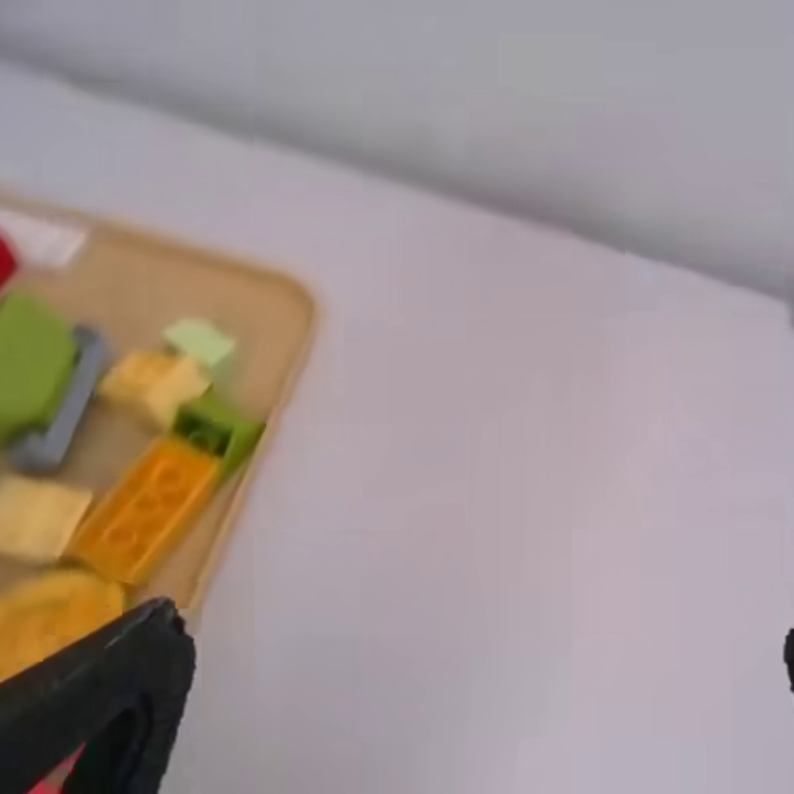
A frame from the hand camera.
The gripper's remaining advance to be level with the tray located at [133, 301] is 28.3 cm.
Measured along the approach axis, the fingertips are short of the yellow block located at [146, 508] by 16.6 cm.
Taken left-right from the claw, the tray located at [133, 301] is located 19.8 cm left.
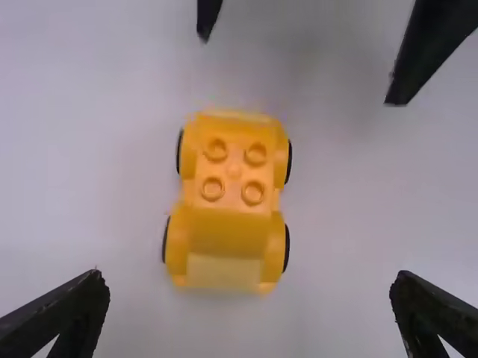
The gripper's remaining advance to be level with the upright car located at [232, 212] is 3.3 cm.
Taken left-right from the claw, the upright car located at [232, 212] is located 0.6 cm left.
